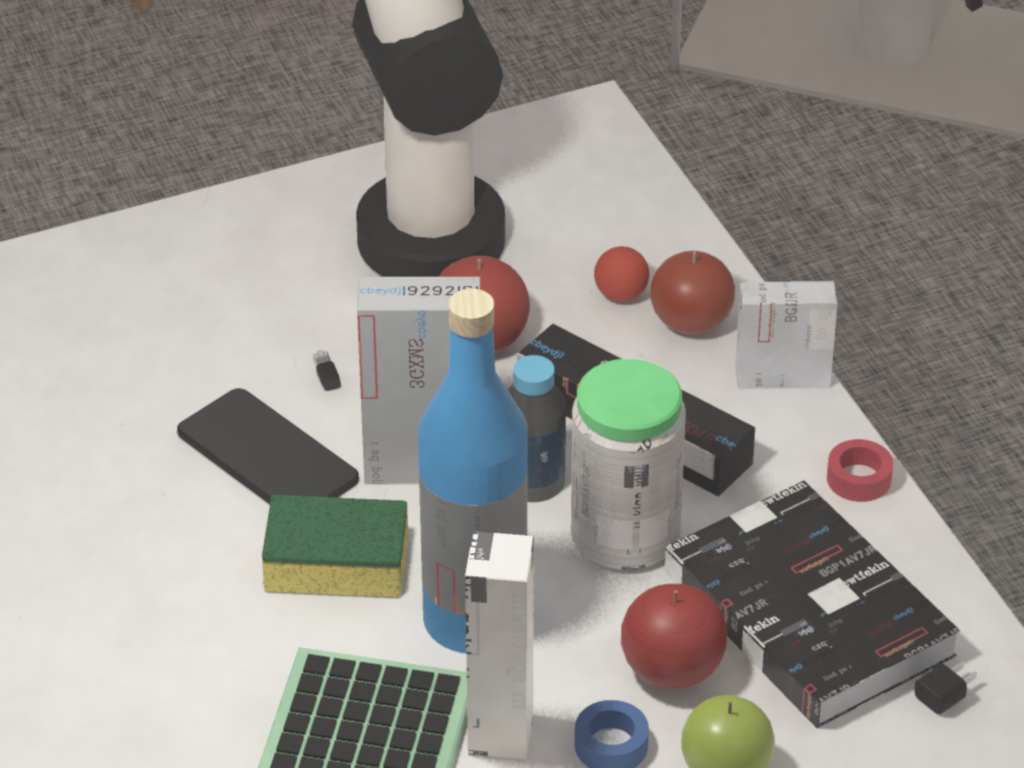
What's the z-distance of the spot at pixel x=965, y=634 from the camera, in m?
Around 2.40 m.
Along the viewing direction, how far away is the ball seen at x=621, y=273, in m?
I'd estimate 2.64 m.
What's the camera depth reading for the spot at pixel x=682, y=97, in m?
4.06 m, roughly.
